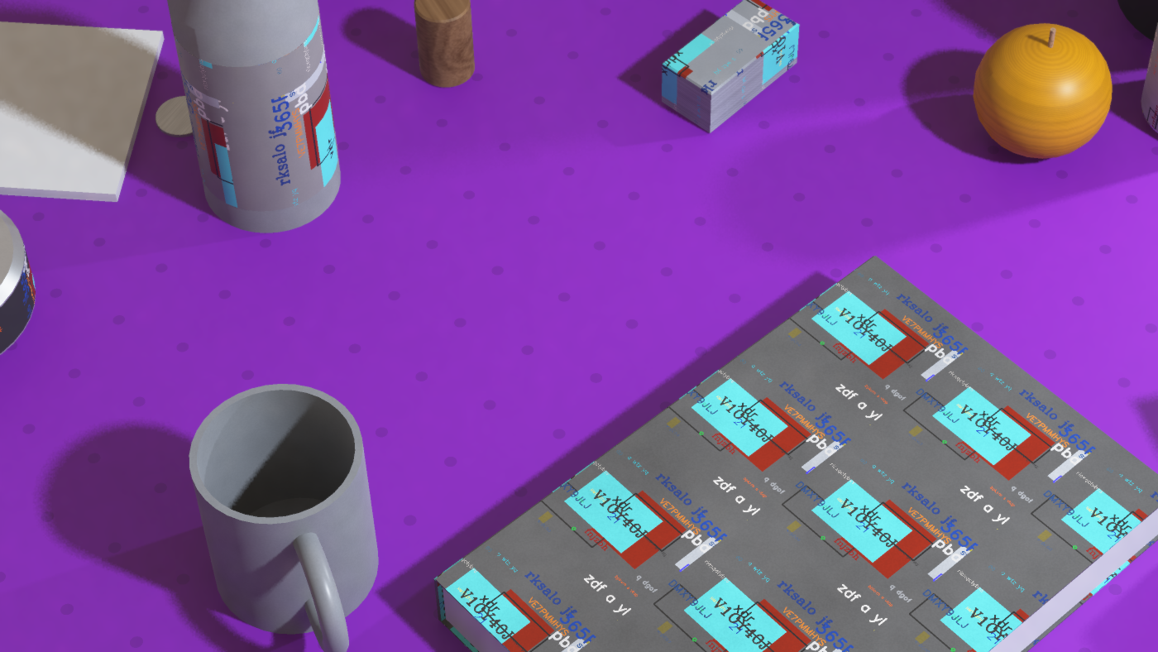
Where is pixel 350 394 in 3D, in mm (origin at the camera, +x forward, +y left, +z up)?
(1103, 99, -30)

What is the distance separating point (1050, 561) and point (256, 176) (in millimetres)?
387

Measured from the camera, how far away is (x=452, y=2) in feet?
3.909

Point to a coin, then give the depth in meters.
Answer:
(174, 117), 1.206 meters

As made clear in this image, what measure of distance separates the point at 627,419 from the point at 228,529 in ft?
0.644

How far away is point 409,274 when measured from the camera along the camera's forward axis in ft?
3.758

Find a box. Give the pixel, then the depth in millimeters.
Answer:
(729, 64), 1187 millimeters

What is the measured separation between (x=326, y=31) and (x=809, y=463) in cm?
36.1

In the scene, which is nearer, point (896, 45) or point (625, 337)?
point (625, 337)

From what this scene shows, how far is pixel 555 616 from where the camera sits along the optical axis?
99.4cm

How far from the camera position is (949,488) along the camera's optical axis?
3.375ft

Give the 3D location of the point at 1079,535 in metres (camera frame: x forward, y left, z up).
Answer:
(1.013, -0.199, -0.083)

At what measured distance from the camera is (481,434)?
108.8 cm

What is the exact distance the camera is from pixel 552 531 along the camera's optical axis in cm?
101.9

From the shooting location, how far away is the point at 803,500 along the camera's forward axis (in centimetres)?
102.6

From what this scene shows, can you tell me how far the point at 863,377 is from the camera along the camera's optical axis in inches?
41.93

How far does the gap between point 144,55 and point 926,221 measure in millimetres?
383

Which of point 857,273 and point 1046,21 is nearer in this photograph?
point 857,273

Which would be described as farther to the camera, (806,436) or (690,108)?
(690,108)
